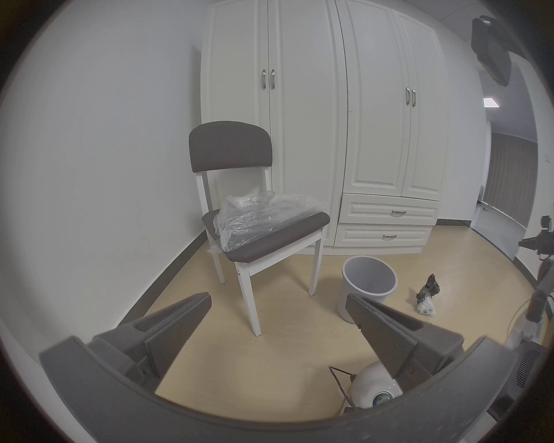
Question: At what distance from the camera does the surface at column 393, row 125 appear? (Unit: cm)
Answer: 59 cm

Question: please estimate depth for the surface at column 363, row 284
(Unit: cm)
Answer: 64 cm

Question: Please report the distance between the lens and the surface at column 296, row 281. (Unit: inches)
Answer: 32 in

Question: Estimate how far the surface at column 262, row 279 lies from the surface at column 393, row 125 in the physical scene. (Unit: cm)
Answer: 114 cm

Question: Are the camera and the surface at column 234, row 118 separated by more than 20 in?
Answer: yes

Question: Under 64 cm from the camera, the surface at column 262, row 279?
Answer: no

